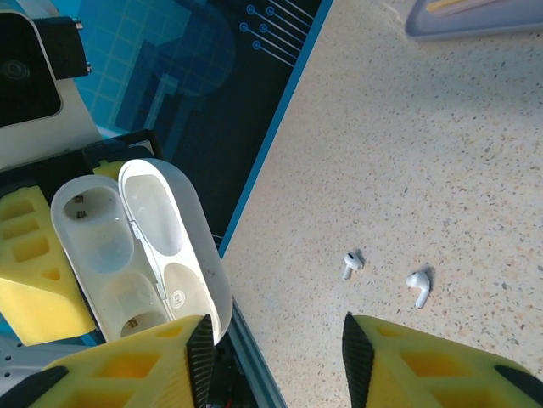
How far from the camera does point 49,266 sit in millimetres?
100

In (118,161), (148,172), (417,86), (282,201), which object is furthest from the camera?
(282,201)

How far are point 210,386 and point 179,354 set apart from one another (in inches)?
19.47

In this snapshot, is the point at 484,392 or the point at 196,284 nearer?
the point at 484,392

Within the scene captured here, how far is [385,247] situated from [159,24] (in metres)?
0.589

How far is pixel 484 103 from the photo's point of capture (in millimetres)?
304

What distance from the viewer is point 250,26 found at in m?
0.692

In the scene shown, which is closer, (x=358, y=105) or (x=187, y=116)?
(x=358, y=105)

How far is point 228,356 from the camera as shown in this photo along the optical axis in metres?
0.553

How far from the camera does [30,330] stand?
0.343 feet

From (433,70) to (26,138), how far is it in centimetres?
38.8

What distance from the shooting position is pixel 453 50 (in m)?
0.355

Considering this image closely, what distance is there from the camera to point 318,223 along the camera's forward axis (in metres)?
0.470

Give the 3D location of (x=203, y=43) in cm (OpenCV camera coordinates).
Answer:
(-14.1, -33.1, 66.8)

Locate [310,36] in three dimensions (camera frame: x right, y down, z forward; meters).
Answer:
(0.082, -0.373, 0.725)

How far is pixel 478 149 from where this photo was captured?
296 millimetres

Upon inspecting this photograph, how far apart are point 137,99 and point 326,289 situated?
52.1 centimetres
